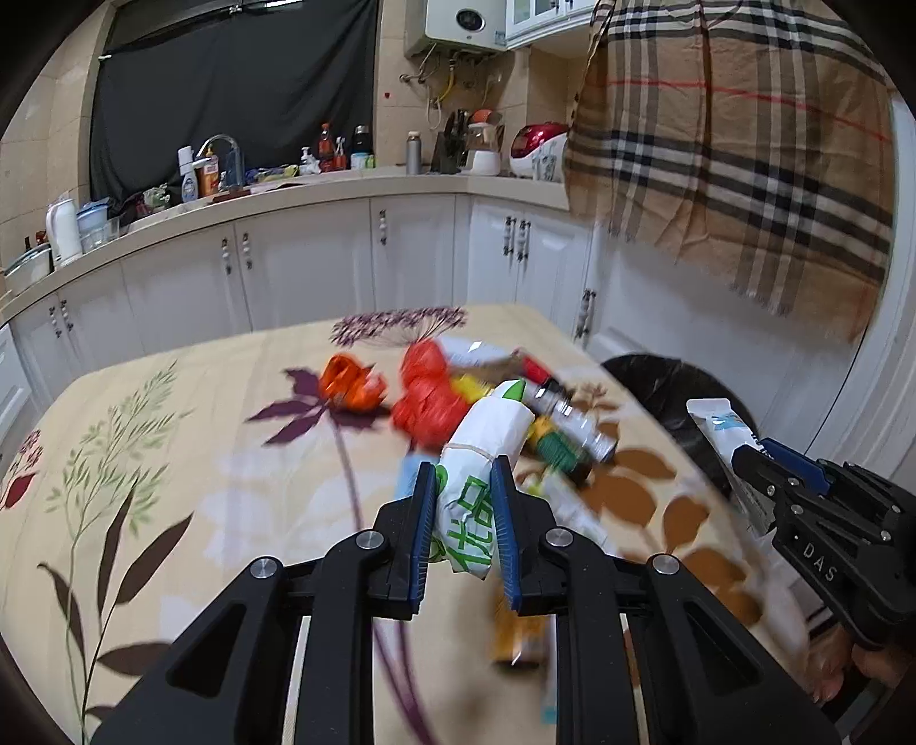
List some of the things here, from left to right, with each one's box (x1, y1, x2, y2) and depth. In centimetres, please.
- orange plastic bag: [319, 354, 386, 413], 26.7 cm
- black trash bin: [602, 354, 757, 498], 53.9 cm

